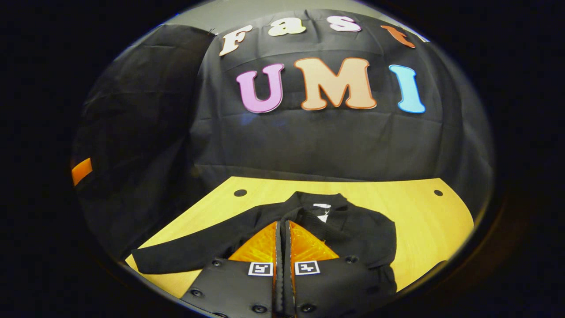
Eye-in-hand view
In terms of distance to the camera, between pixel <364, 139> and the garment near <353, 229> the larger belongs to pixel <364, 139>.
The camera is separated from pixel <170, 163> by 30 in.
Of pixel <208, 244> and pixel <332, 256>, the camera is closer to pixel <332, 256>.
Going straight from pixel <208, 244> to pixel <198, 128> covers 35 in.
